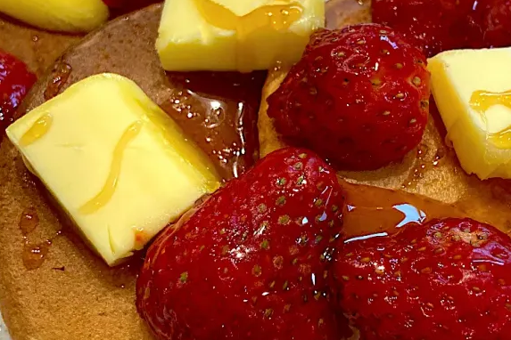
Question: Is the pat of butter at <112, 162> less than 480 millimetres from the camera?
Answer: Yes

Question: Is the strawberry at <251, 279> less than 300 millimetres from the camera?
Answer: Yes

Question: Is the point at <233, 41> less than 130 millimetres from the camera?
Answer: No

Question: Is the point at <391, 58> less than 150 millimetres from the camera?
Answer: No

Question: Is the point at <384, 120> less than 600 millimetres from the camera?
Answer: Yes

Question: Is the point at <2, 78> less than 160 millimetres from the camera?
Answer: No

